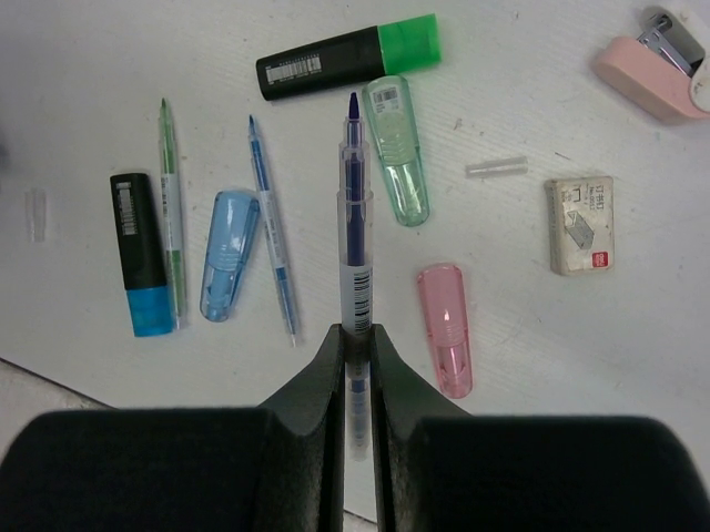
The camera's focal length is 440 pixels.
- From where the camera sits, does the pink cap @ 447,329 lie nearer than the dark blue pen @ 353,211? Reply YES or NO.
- NO
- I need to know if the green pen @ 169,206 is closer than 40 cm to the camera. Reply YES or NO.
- YES
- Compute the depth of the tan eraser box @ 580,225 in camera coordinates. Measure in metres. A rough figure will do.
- 0.24 m
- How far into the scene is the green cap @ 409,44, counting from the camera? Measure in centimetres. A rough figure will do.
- 23 cm
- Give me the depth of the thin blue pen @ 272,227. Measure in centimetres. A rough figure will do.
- 27 cm
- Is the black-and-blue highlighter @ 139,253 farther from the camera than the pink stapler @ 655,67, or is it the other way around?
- The black-and-blue highlighter
